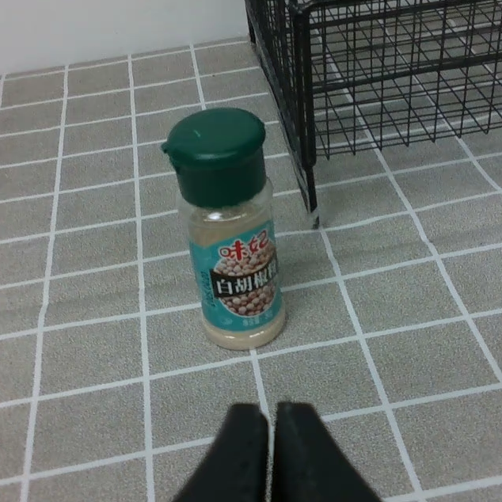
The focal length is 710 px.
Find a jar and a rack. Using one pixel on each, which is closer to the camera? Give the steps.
Jar: at (211, 146), depth ≈ 25.3 cm
Rack: at (374, 55), depth ≈ 50.5 cm
Comparison: 25.3 < 50.5
Closer to the camera: jar
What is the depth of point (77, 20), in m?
0.525
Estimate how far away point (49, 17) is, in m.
0.520
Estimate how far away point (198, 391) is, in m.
0.301
